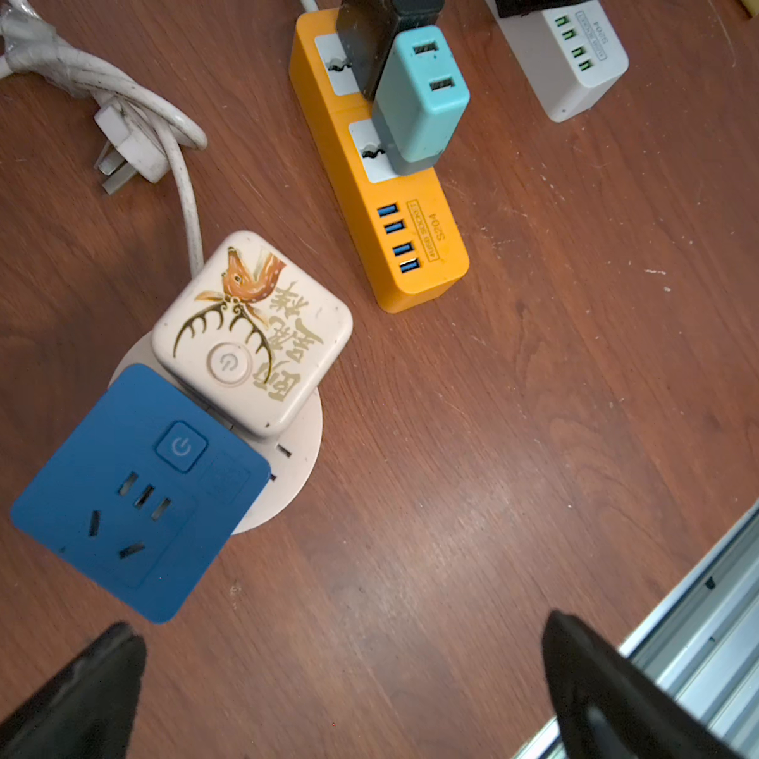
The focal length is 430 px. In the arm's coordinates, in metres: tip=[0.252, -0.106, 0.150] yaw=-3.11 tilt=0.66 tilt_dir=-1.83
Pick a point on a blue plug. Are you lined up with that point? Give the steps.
Blue plug: at (138, 494)
Going straight down, the gripper lands at: (294, 525)
Offset right in the picture ~ -0.058 m
Offset up in the picture ~ 0.024 m
Picture right, in the arm's axes = (cos(yaw), sin(yaw)) = (cos(-3.11), sin(-3.11)) = (-1.000, -0.032)
Picture up, in the arm's axes = (-sin(yaw), cos(yaw)) = (0.032, -1.000)
Move = offset right * picture right + offset up * picture up = -0.058 * (-1.000, -0.032) + 0.024 * (0.032, -1.000) = (0.059, -0.022) m
Goal = tip + move = (0.252, -0.106) + (0.059, -0.022) = (0.311, -0.128) m
Length of the move = sqrt(0.059**2 + (-0.022)**2) = 0.063 m
Lined up (within 0.02 m)? 0.063 >= 0.02, so no
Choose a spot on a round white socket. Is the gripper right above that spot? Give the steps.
Round white socket: at (295, 459)
Going straight down, the gripper lands at: (294, 525)
Offset right in the picture ~ -0.003 m
Offset up in the picture ~ 0.034 m
Picture right, in the arm's axes = (cos(yaw), sin(yaw)) = (cos(-3.11), sin(-3.11)) = (-1.000, -0.032)
Picture up, in the arm's axes = (-sin(yaw), cos(yaw)) = (0.032, -1.000)
Move = offset right * picture right + offset up * picture up = -0.003 * (-1.000, -0.032) + 0.034 * (0.032, -1.000) = (0.004, -0.034) m
Goal = tip + move = (0.252, -0.106) + (0.004, -0.034) = (0.256, -0.140) m
Length of the move = sqrt(0.004**2 + (-0.034)**2) = 0.034 m
Lined up (within 0.02 m)? 0.034 >= 0.02, so no
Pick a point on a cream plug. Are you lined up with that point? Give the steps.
Cream plug: at (253, 329)
Going straight down, the gripper lands at: (294, 525)
Offset right in the picture ~ -0.024 m
Offset up in the picture ~ 0.077 m
Picture right, in the arm's axes = (cos(yaw), sin(yaw)) = (cos(-3.11), sin(-3.11)) = (-1.000, -0.032)
Picture up, in the arm's axes = (-sin(yaw), cos(yaw)) = (0.032, -1.000)
Move = offset right * picture right + offset up * picture up = -0.024 * (-1.000, -0.032) + 0.077 * (0.032, -1.000) = (0.026, -0.076) m
Goal = tip + move = (0.252, -0.106) + (0.026, -0.076) = (0.278, -0.182) m
Length of the move = sqrt(0.026**2 + (-0.076)**2) = 0.080 m
Lined up (within 0.02 m)? 0.080 >= 0.02, so no
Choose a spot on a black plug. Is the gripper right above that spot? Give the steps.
Black plug: at (369, 40)
Going straight down, the gripper lands at: (294, 525)
Offset right in the picture ~ 0.028 m
Offset up in the picture ~ 0.229 m
Picture right, in the arm's axes = (cos(yaw), sin(yaw)) = (cos(-3.11), sin(-3.11)) = (-1.000, -0.032)
Picture up, in the arm's axes = (-sin(yaw), cos(yaw)) = (0.032, -1.000)
Move = offset right * picture right + offset up * picture up = 0.028 * (-1.000, -0.032) + 0.229 * (0.032, -1.000) = (-0.021, -0.230) m
Goal = tip + move = (0.252, -0.106) + (-0.021, -0.230) = (0.231, -0.336) m
Length of the move = sqrt((-0.021)**2 + (-0.230)**2) = 0.231 m
Lined up (within 0.02 m)? 0.231 >= 0.02, so no
